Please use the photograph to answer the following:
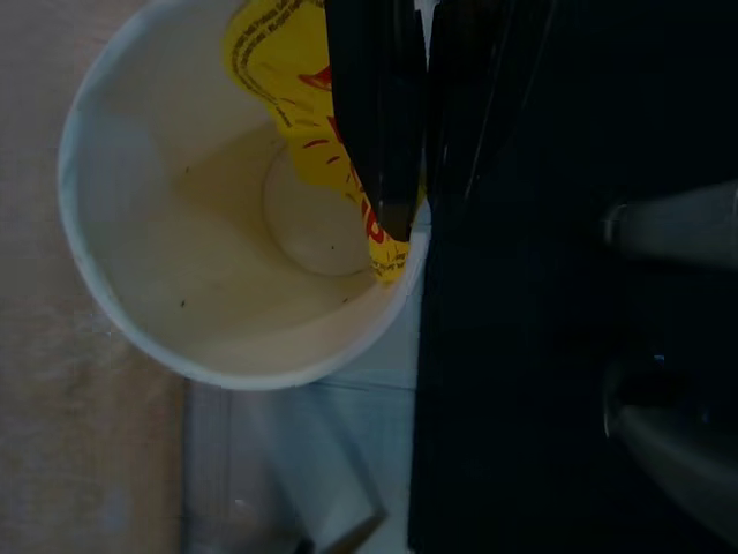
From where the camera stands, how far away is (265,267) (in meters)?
0.208

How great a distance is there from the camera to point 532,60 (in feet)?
0.216

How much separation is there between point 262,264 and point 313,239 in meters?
0.030

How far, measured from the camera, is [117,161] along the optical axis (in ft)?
0.471

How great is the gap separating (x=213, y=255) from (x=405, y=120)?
0.135 meters

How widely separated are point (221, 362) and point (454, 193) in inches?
3.78

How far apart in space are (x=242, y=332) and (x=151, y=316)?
0.032m

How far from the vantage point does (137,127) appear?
145 millimetres

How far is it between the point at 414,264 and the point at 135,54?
0.098 m

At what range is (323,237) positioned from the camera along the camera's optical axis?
0.743 ft

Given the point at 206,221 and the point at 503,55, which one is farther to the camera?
the point at 206,221

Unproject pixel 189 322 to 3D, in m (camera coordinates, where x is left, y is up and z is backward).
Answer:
(0.062, -0.013, -0.158)

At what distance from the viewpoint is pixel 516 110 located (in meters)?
0.071

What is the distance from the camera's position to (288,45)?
0.322 ft

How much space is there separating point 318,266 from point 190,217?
0.232ft

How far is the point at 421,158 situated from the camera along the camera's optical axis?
8.5 centimetres

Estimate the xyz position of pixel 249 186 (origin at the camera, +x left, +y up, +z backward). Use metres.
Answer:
(0.053, 0.043, -0.201)

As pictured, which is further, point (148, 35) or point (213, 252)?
point (213, 252)

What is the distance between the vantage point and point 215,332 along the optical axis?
0.531 feet

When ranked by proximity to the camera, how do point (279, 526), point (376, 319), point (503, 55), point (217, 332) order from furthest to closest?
point (279, 526) → point (217, 332) → point (376, 319) → point (503, 55)

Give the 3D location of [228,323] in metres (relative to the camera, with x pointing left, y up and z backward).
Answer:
(0.052, -0.014, -0.169)

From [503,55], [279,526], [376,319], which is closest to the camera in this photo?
[503,55]

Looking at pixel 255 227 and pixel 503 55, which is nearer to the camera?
pixel 503 55
